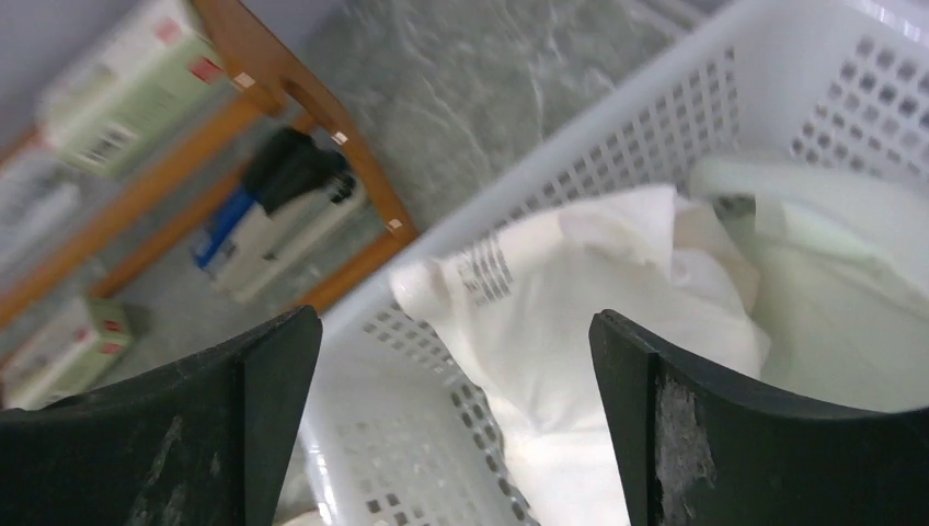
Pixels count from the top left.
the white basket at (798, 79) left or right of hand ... Right.
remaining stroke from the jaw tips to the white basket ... 155 mm.
